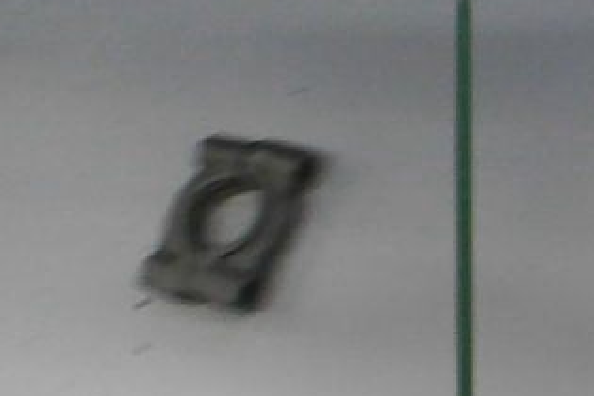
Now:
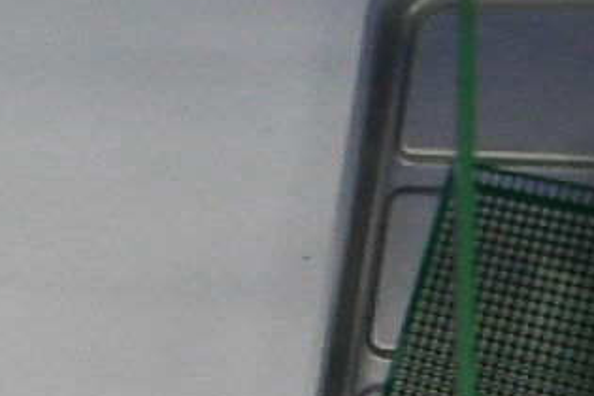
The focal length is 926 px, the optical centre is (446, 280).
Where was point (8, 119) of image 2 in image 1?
[434, 100]
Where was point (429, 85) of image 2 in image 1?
out of view
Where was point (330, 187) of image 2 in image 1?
out of view
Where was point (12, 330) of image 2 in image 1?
[432, 264]
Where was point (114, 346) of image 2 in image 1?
[521, 281]
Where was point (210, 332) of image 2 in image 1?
out of view
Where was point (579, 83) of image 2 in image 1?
out of view
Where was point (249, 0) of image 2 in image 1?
out of view
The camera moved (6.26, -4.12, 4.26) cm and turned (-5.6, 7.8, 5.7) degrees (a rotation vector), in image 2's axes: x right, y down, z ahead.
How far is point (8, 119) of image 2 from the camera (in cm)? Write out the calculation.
In image 1: (434, 100)
Lens distortion: small
Corrected for the turn = (434, 100) rotated by (5.6, -7.8, -5.7) degrees = (282, 10)
Parallax in x = 282 - 8 = 274 px
Pixels from centre = 282 - 446 = -164 px
Depth = (focal length · move right - pixels from centre · move ahead) / parallax = (926 · 6.26 - (-164) · 4.26) / 274 = (5796.76 - (-698.64)) / 274 = 6495.4 / 274 = 23.7 cm
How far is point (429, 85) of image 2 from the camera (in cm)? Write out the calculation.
In image 1: out of view, so can't triangulate
Estimated depth ≈ 21.4 cm
